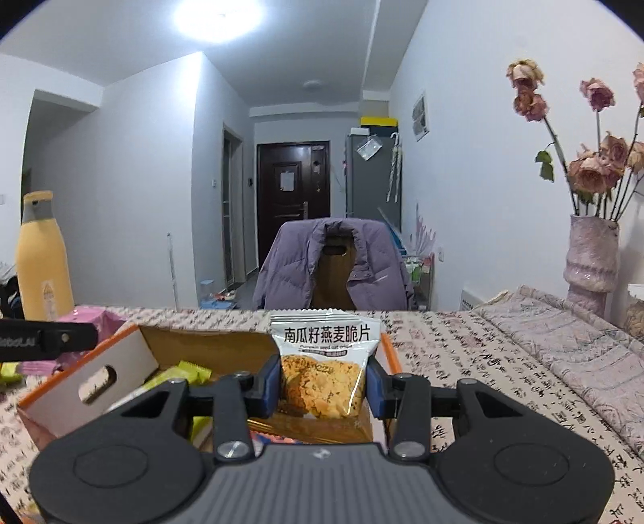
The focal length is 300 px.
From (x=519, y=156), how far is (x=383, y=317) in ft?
2.722

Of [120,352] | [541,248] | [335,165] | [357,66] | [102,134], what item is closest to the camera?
[120,352]

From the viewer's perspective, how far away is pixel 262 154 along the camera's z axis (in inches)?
172.51

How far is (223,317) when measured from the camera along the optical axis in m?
0.589

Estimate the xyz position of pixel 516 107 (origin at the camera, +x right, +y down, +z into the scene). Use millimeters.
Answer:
(366, -348, 399)

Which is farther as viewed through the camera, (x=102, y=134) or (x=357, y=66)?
(x=357, y=66)

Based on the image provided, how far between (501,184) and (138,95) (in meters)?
3.286

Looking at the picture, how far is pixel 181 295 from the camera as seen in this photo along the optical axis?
2672mm

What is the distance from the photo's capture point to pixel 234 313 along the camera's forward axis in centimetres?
61.6

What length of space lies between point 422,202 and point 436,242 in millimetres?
484

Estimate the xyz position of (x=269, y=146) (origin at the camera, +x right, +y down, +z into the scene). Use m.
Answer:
(-0.851, -2.314, 4.343)

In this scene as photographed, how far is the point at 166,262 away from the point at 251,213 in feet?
6.930

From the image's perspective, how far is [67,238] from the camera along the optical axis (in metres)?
2.495

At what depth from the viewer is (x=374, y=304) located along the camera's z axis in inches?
43.62

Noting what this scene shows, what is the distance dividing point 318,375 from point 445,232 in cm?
177.9

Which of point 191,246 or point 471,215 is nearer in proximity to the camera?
point 471,215

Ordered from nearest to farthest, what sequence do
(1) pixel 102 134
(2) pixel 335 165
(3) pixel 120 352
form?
(3) pixel 120 352 → (1) pixel 102 134 → (2) pixel 335 165

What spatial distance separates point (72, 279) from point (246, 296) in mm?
2230

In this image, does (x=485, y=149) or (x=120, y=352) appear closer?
(x=120, y=352)

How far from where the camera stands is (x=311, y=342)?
0.482ft

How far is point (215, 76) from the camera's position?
8.428 feet

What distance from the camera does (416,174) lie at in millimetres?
2229

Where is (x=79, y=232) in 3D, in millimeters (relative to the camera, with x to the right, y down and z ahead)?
(-2739, -661, 2486)
